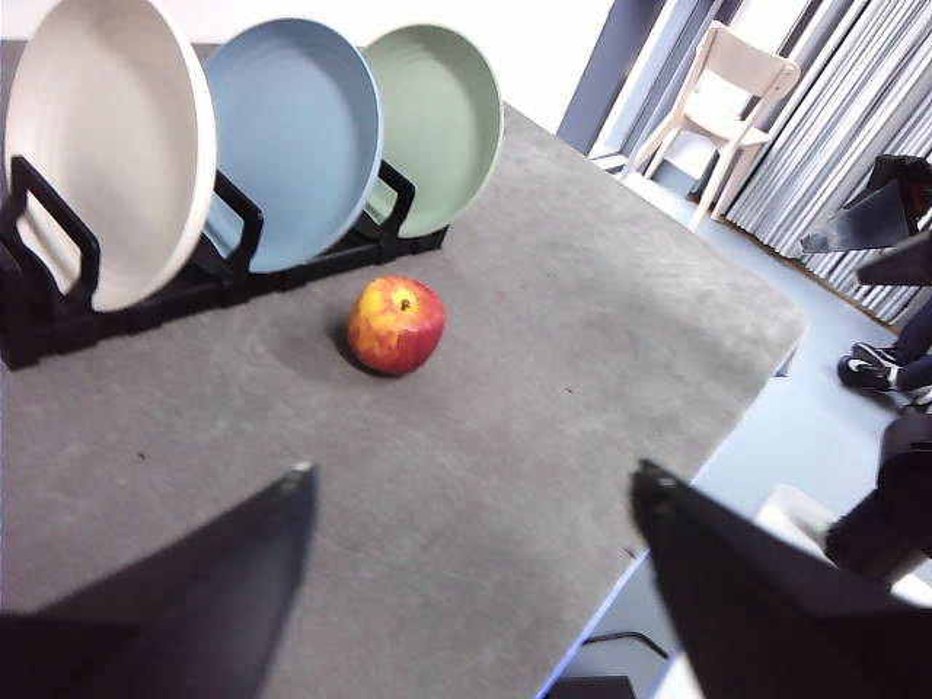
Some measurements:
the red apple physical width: 69 mm
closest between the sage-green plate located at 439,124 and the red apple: the red apple
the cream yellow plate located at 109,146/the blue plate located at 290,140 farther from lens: the blue plate
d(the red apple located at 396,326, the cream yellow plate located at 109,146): 232 mm
